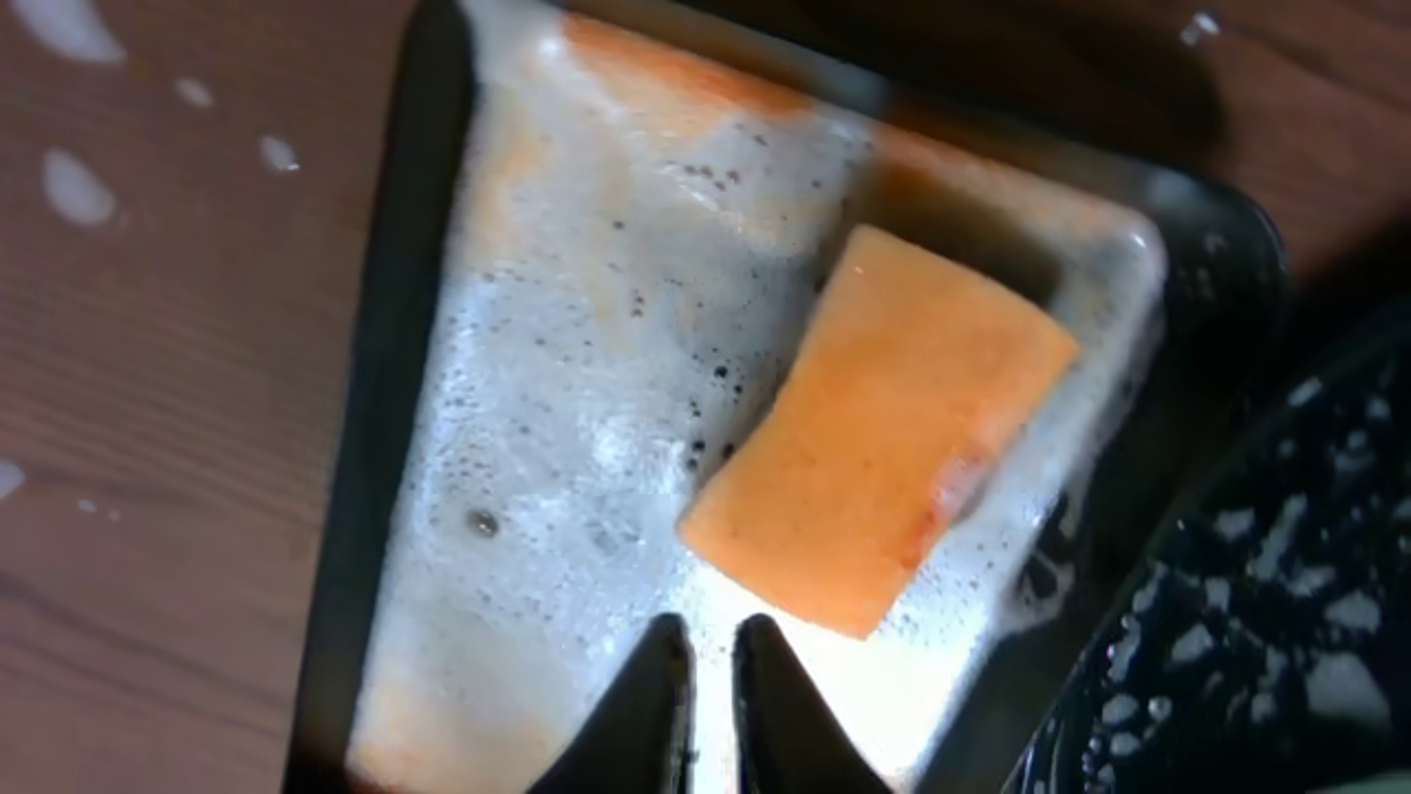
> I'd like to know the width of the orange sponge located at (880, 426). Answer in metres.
0.052 m.
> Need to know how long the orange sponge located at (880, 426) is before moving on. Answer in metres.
0.093 m.
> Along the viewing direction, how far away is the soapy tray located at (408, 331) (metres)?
0.193 m.
